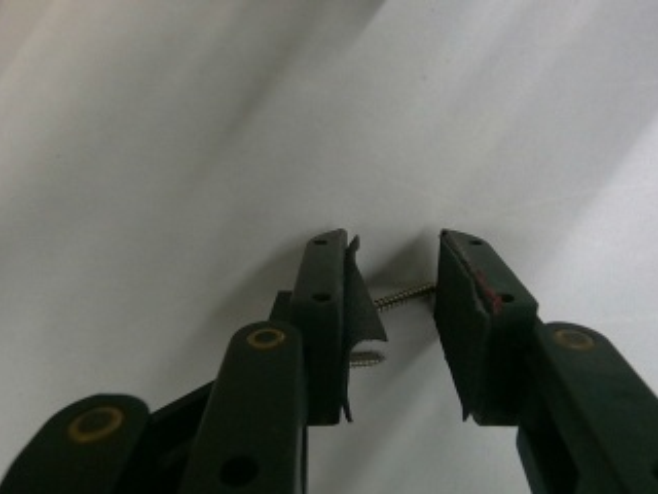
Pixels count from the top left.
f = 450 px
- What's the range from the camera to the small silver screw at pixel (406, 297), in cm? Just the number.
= 11.0
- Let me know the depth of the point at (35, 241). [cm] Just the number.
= 11.3
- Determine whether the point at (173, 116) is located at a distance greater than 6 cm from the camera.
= yes
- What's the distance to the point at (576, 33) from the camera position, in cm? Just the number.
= 10.4
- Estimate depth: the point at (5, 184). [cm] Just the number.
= 11.3
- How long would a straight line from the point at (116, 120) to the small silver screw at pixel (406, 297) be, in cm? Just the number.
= 8.3
